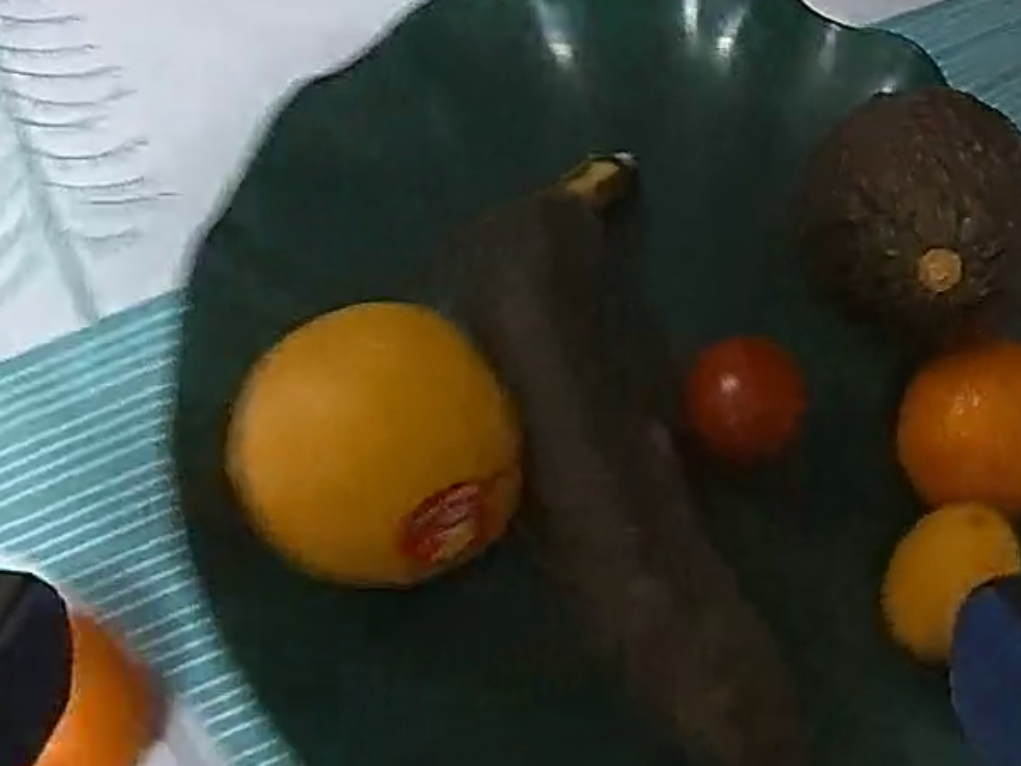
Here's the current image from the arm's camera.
Which side of the blackened banana is the inner side, facing the mandarin at (101, 713), in the image, left or right? -> Left
Which of the small tomato at (746, 398) or the mandarin at (101, 713) would come nearer the other if slid rightward in the camera's view? -> The mandarin
Claim one says the small tomato at (746, 398) is the smaller object; claim two says the avocado is the smaller object. Which is right, claim one or claim two? -> Claim one
If the wrist turned the camera away from the avocado, would it be turning left or right? -> Left
A horizontal line sweeps down the photo from the top edge. Which of the avocado or the mandarin at (101, 713) does it touch first? -> The avocado
Is the x-value of the avocado larger than that of the blackened banana in the image? -> Yes
